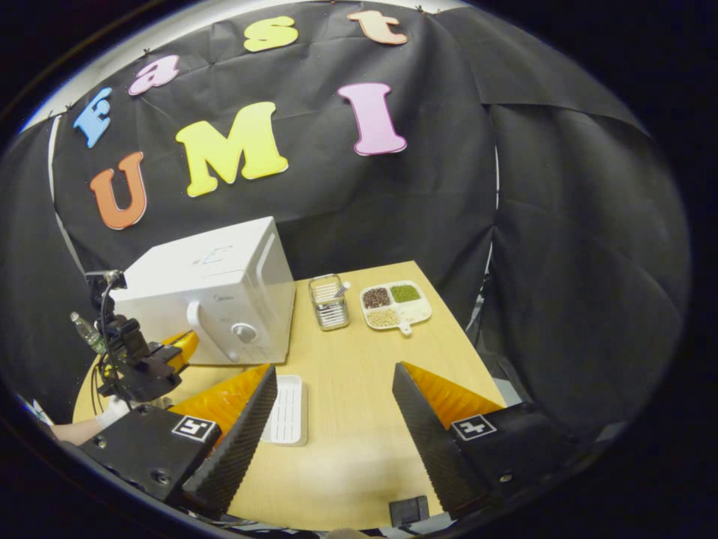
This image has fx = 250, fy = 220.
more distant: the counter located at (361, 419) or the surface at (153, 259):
The surface at (153, 259)
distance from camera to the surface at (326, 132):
0.613 metres
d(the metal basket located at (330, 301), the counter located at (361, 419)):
0.313 metres
